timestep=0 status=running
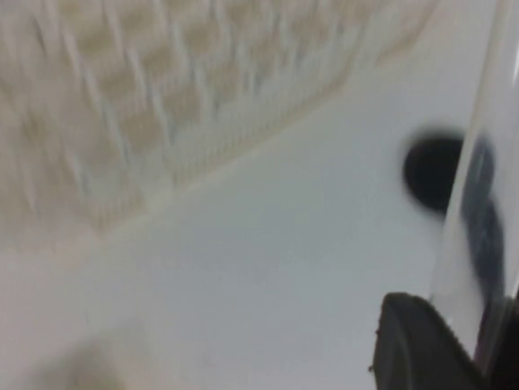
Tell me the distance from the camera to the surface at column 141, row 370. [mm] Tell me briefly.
291 mm from the camera.
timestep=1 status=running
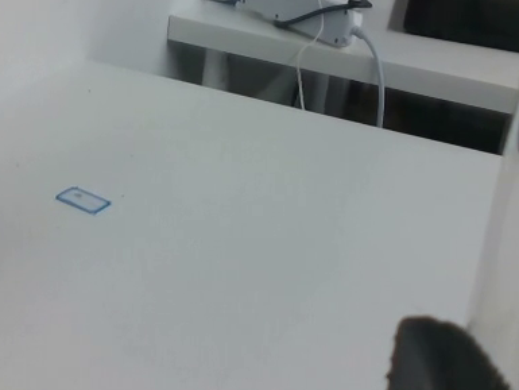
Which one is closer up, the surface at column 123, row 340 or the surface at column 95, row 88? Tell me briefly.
It's the surface at column 123, row 340.
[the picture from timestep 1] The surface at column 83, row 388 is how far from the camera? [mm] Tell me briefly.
Depth: 399 mm.
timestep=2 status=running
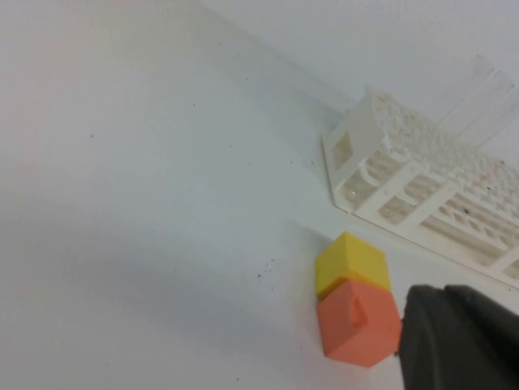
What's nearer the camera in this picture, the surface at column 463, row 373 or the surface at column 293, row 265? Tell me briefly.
The surface at column 463, row 373 sits closer.
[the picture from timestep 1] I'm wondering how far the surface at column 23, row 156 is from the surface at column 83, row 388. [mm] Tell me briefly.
Approximately 281 mm.
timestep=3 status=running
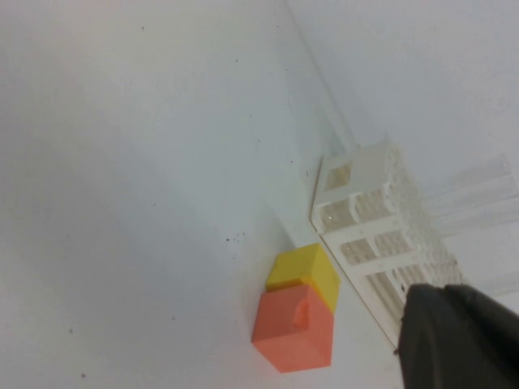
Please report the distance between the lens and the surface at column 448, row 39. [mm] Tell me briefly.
It's roughly 569 mm from the lens.
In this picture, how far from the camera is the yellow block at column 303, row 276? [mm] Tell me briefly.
Roughly 307 mm from the viewpoint.
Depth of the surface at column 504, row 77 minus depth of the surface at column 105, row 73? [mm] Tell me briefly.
305 mm behind.
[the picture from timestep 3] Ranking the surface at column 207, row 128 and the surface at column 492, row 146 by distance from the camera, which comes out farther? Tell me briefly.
The surface at column 492, row 146 is more distant.
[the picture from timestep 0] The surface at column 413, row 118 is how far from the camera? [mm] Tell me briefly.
Estimated at 319 mm.
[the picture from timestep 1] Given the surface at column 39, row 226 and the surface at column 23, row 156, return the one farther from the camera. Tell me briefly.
The surface at column 23, row 156 is deeper.
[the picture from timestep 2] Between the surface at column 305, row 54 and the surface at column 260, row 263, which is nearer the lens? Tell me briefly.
That's the surface at column 260, row 263.
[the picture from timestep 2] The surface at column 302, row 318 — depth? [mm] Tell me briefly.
311 mm.
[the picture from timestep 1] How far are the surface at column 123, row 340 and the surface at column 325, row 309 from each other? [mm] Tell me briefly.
Around 122 mm, point to point.
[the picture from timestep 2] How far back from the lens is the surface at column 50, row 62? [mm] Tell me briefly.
378 mm from the camera.
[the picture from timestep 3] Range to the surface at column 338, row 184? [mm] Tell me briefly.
Depth: 438 mm.
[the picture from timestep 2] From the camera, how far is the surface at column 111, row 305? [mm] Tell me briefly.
Roughly 249 mm.
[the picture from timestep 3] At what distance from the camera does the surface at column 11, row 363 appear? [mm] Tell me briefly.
Somewhere near 168 mm.
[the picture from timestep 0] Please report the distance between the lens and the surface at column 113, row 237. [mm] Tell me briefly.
Somewhere near 304 mm.
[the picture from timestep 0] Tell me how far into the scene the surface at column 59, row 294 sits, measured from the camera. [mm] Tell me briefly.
Its depth is about 305 mm.
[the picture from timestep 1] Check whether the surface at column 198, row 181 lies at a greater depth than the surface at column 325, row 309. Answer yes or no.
Yes.
